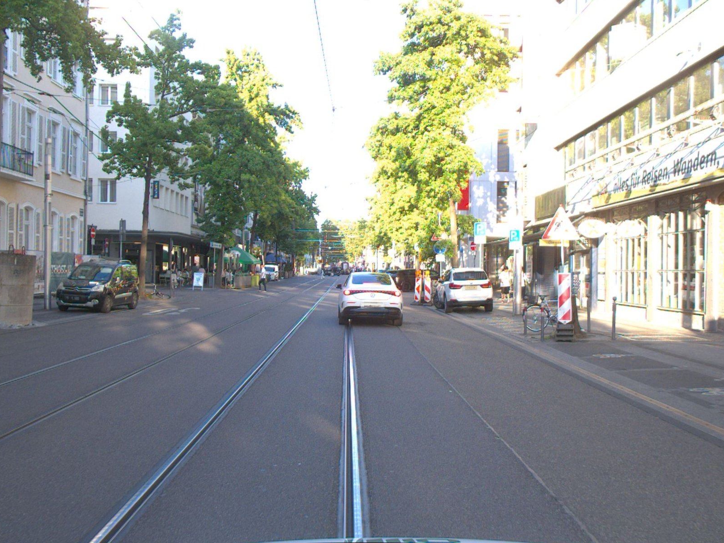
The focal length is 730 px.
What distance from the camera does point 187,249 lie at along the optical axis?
63.6 meters

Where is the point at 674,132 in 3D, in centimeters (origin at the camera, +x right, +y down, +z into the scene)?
(755, -319, 1761)

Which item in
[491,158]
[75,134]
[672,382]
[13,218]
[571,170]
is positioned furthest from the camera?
[491,158]

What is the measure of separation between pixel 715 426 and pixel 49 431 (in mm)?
6800

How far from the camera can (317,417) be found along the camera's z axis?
7.61 m

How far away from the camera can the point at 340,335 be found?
669 inches

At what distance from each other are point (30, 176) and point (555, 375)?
26.0 metres

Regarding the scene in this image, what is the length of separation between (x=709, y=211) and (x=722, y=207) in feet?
1.90

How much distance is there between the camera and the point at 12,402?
27.2ft

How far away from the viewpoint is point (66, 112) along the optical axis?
36.0 m

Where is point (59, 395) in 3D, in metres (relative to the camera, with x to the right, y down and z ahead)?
(-3.65, 1.42, 8.81)

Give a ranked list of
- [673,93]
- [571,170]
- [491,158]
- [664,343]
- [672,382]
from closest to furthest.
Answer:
[672,382], [664,343], [673,93], [571,170], [491,158]

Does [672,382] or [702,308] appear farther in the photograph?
[702,308]

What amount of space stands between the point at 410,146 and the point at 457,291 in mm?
10988

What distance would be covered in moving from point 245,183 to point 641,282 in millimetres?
32238

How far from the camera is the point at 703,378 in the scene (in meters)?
10.9

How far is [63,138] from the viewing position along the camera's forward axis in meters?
35.5

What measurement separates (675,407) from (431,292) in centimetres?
2624

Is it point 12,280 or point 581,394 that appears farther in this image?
point 12,280

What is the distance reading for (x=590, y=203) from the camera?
26.9m

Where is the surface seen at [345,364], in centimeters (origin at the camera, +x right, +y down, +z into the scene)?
(-26, 146, 1208)

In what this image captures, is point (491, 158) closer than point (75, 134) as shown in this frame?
No

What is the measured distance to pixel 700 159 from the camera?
18.4 metres
